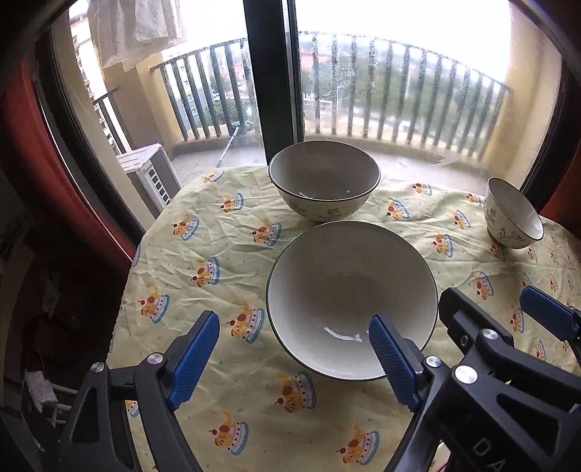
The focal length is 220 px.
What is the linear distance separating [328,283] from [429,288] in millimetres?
86

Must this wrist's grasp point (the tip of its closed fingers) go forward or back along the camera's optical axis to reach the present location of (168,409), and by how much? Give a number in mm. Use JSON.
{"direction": "back", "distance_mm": 82}

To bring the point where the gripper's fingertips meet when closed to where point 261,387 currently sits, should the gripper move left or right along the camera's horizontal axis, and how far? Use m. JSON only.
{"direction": "left", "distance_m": 0.028}

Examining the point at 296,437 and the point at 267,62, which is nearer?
the point at 296,437

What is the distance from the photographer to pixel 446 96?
0.316 metres

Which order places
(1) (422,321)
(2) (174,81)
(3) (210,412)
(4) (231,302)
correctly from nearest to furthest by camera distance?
(1) (422,321) < (3) (210,412) < (4) (231,302) < (2) (174,81)

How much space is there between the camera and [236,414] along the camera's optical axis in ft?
0.527

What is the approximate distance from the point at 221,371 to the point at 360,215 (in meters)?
0.249

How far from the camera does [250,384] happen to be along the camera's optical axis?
0.177 m

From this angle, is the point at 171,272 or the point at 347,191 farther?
the point at 347,191

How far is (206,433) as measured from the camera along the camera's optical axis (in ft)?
0.486

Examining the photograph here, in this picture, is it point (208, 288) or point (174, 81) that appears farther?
point (174, 81)

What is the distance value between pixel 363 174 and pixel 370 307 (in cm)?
16.2

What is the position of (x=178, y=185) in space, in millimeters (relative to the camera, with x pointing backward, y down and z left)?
(-1364, -482, 803)

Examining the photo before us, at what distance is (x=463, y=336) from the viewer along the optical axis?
0.065m

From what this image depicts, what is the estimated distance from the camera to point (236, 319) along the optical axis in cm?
21.4

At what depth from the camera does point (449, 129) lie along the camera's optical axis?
38.0 centimetres

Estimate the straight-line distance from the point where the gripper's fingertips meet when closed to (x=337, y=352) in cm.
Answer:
5.7

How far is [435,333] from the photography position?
7.40 inches

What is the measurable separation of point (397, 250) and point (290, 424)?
0.582ft

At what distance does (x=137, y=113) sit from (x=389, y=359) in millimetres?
2438

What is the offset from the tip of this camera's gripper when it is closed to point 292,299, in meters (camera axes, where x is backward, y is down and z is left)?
(-0.037, 0.000, 0.000)

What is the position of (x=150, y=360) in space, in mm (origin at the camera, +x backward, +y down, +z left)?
(-66, 41, 55)

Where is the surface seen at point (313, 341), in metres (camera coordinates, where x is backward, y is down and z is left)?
(-0.156, 0.064, -0.015)

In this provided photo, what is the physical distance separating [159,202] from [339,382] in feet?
4.709

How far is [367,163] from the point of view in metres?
0.249

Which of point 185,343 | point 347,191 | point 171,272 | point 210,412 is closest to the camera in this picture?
point 185,343
